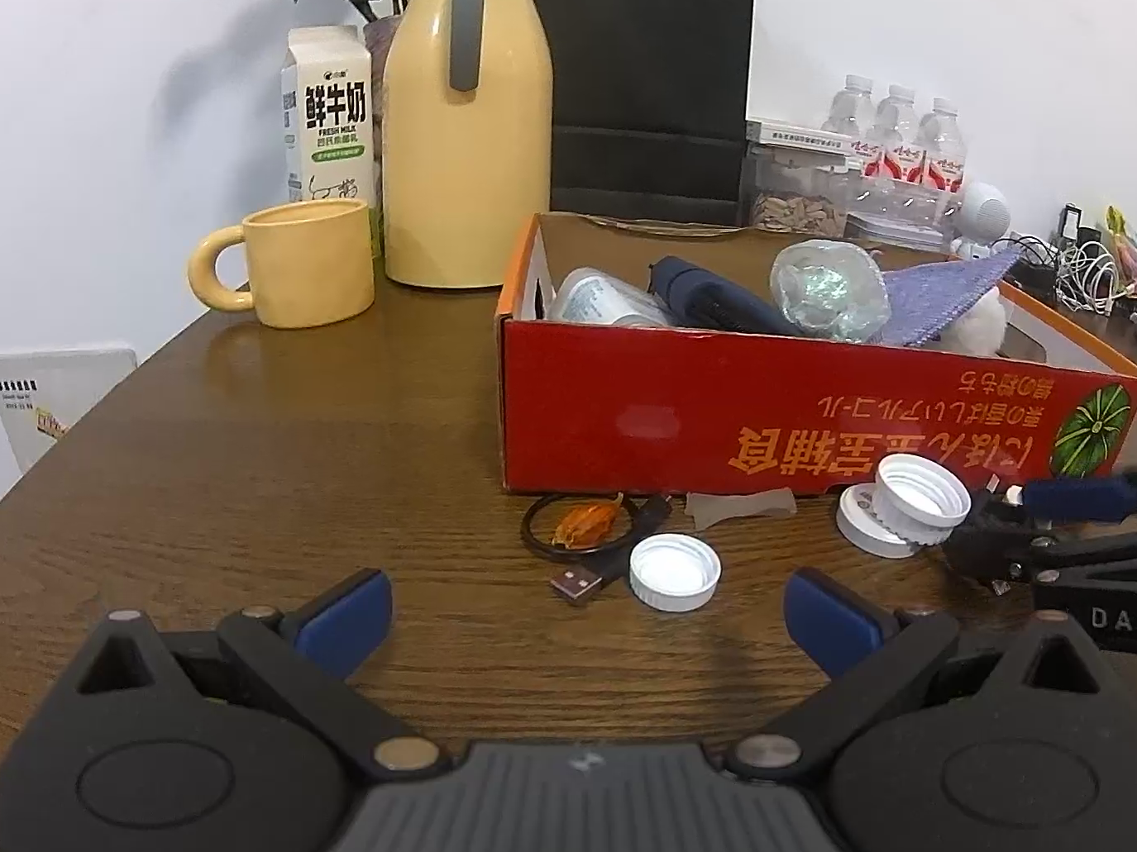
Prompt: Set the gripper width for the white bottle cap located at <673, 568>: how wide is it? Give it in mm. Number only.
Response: 30

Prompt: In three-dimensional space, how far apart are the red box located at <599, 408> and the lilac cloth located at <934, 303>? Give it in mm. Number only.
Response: 159

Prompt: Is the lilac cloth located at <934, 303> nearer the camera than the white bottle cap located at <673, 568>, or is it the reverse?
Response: white bottle cap

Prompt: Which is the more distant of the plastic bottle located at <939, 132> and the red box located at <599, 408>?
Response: plastic bottle

